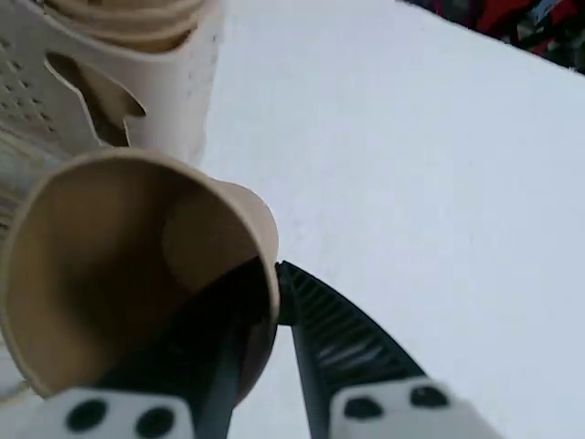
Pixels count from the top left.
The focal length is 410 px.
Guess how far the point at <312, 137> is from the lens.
0.355 m
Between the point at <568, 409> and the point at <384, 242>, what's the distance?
0.200 m
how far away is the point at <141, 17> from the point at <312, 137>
0.213 m
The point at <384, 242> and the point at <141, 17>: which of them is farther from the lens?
The point at <384, 242>
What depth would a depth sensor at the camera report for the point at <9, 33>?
0.174 m
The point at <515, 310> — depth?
0.352 m
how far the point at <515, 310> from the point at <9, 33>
0.387 m
